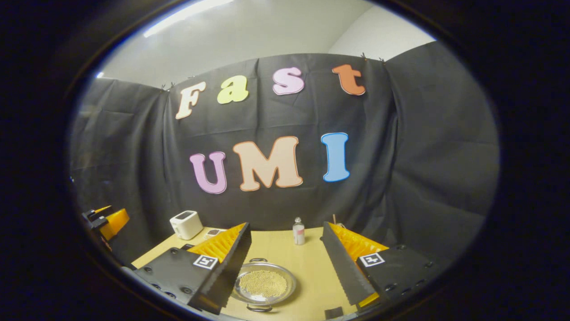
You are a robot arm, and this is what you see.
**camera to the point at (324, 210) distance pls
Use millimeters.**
861 mm

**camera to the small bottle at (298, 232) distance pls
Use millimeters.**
669 mm

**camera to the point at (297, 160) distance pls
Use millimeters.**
835 mm

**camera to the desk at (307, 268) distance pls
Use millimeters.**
461 mm

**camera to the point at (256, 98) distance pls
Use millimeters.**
807 mm

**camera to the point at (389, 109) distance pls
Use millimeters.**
751 mm

